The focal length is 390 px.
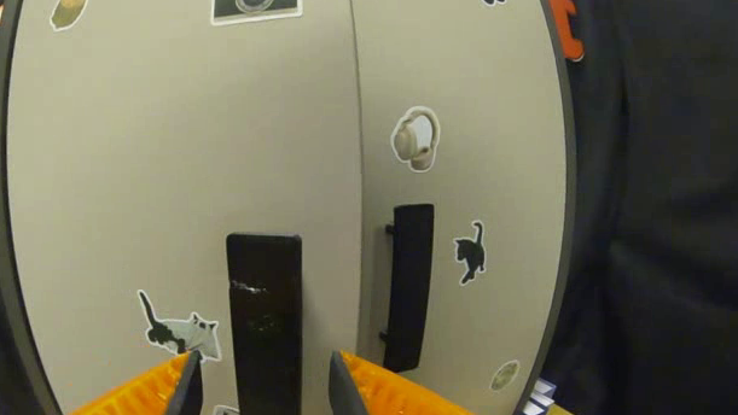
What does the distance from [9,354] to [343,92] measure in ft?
2.28

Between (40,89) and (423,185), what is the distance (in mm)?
191

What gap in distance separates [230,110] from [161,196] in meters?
0.05

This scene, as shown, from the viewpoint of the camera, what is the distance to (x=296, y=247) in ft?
0.47

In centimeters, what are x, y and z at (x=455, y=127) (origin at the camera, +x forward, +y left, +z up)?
(18.4, -4.4, 4.4)

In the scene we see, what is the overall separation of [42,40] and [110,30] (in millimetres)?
43

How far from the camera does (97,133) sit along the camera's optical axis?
13.0cm

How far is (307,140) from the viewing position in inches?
5.46

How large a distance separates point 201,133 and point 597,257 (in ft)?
2.34

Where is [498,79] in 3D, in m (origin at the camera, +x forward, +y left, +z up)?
(0.193, -0.074, 0.076)

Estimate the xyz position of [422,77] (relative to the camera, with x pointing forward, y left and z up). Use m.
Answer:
(0.173, -0.028, 0.068)

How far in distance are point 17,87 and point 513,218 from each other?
27.6cm

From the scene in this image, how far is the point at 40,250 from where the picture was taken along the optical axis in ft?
0.44

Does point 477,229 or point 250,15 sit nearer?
point 250,15

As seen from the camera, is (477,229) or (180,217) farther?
(477,229)

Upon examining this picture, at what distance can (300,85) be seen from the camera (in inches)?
5.32

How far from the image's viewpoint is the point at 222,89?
0.13 meters

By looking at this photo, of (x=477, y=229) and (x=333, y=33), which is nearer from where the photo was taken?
(x=333, y=33)

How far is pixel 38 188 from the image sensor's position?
130mm

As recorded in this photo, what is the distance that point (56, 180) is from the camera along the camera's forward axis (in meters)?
0.13

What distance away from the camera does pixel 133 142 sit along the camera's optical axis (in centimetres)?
13.3
